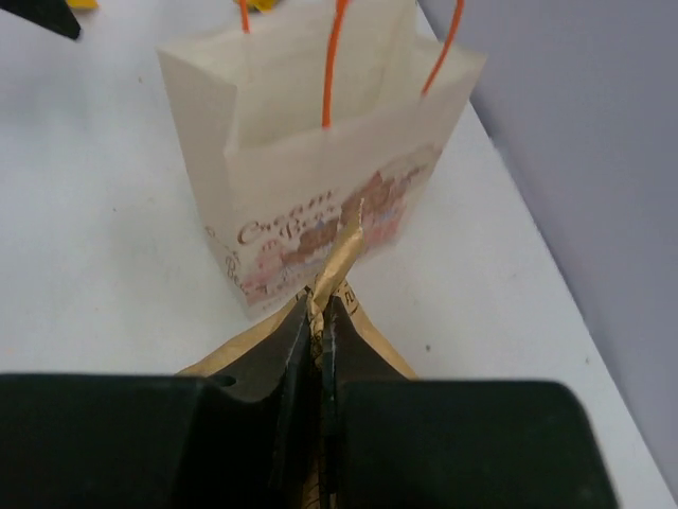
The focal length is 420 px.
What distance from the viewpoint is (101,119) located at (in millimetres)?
543

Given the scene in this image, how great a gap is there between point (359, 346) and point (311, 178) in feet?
0.694

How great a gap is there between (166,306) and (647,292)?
1.730 feet

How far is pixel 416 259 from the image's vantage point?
1.738ft

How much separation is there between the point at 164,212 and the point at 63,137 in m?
0.172

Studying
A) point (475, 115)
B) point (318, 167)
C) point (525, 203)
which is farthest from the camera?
point (475, 115)

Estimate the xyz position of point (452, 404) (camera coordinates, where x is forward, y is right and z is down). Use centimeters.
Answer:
(3.3, 0.9, 1.1)

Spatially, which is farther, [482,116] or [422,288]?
[482,116]

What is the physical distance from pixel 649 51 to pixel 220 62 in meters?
0.412

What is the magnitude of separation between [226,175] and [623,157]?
1.420 feet

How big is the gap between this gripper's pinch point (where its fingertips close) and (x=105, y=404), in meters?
0.118

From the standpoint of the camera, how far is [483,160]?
2.034ft

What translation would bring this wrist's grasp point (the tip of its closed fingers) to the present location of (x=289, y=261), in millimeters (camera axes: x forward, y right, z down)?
(247, -41, -16)

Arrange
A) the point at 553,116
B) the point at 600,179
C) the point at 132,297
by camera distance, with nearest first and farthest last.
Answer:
the point at 132,297 → the point at 600,179 → the point at 553,116

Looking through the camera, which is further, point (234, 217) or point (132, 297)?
point (132, 297)

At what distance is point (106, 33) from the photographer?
0.609 meters

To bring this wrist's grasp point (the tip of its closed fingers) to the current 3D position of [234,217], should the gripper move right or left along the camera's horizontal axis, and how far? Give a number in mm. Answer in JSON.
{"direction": "left", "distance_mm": 65}

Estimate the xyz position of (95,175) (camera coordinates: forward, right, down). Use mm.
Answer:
(507, -300, -105)

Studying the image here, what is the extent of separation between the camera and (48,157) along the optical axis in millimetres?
507

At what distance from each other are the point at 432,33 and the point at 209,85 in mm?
624

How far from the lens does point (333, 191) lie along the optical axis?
32.5 cm

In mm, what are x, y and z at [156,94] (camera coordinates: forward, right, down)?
(576, -256, -232)

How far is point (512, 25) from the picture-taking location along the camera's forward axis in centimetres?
56.8

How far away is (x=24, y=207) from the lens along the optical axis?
47.5 cm

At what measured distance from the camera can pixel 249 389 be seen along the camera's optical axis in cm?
6.9

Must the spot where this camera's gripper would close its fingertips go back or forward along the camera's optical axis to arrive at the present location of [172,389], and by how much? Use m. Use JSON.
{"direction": "back", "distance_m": 0.110}

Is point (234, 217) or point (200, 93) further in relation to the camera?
point (234, 217)
